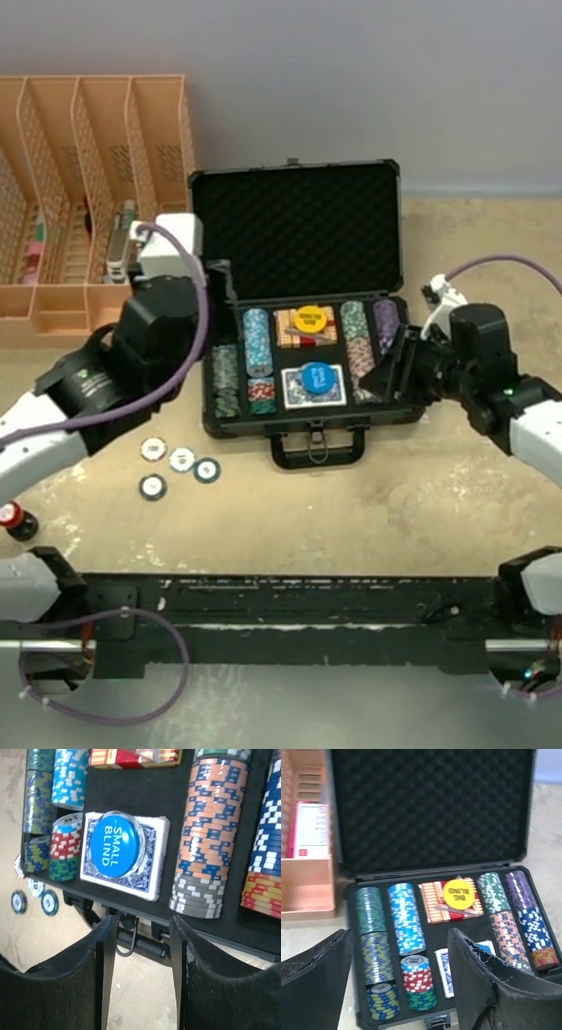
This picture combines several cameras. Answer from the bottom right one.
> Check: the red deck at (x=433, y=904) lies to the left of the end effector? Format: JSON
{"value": false}
